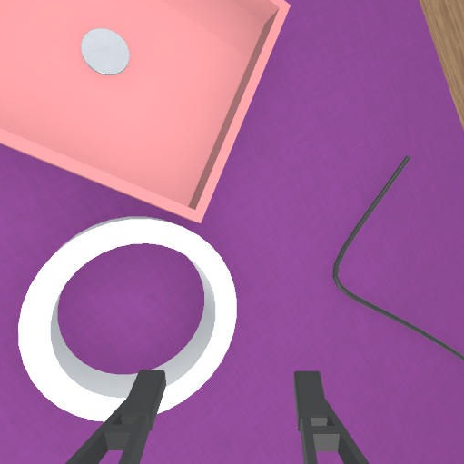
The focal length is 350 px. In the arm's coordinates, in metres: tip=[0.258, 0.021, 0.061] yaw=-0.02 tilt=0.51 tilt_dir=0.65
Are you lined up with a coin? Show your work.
Coin: pixel (104, 52)
Spot straight below the gripper: (177, 298)
Gap right in the image ≈ -0.035 m
Gap up in the image ≈ 0.131 m
Image right, in the arm's axes = (cos(yaw), sin(yaw)) = (cos(-0.02), sin(-0.02)) = (1.000, -0.020)
Image up, in the arm's axes = (-sin(yaw), cos(yaw)) = (0.020, 1.000)
Move = gap right * image right + gap up * image up = -0.035 * (1.000, -0.020) + 0.131 * (0.020, 1.000) = (-0.032, 0.132) m
New position = tip + move = (0.258, 0.021) + (-0.032, 0.132) = (0.226, 0.153) m
Length of the move = sqrt((-0.032)^2 + 0.132^2) = 0.136 m
Lined up (within 0.02 m)? 0.136 >= 0.02, so no
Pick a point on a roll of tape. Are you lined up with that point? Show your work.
Roll of tape: pixel (110, 389)
Spot straight below the gripper: (177, 298)
Gap right in the image ≈ -0.035 m
Gap up in the image ≈ -0.037 m
Image right, in the arm's axes = (cos(yaw), sin(yaw)) = (cos(-0.02), sin(-0.02)) = (1.000, -0.020)
Image up, in the arm's axes = (-sin(yaw), cos(yaw)) = (0.020, 1.000)
Move = gap right * image right + gap up * image up = -0.035 * (1.000, -0.020) + (-0.037) * (0.020, 1.000) = (-0.036, -0.036) m
New position = tip + move = (0.258, 0.021) + (-0.036, -0.036) = (0.222, -0.015) m
Length of the move = sqrt((-0.036)^2 + (-0.036)^2) = 0.051 m
Lined up (within 0.02 m)? 0.051 >= 0.02, so no
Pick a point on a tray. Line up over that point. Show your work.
Tray: pixel (89, 113)
Spot straight below the gripper: (177, 298)
Gap right in the image ≈ -0.042 m
Gap up in the image ≈ 0.101 m
Image right, in the arm's axes = (cos(yaw), sin(yaw)) = (cos(-0.02), sin(-0.02)) = (1.000, -0.020)
Image up, in the arm's axes = (-sin(yaw), cos(yaw)) = (0.020, 1.000)
Move = gap right * image right + gap up * image up = -0.042 * (1.000, -0.020) + 0.101 * (0.020, 1.000) = (-0.040, 0.102) m
New position = tip + move = (0.258, 0.021) + (-0.040, 0.102) = (0.218, 0.123) m
Length of the move = sqrt((-0.040)^2 + 0.102^2) = 0.110 m
Lined up before moving (within 0.02 m)? 0.110 >= 0.02, so no
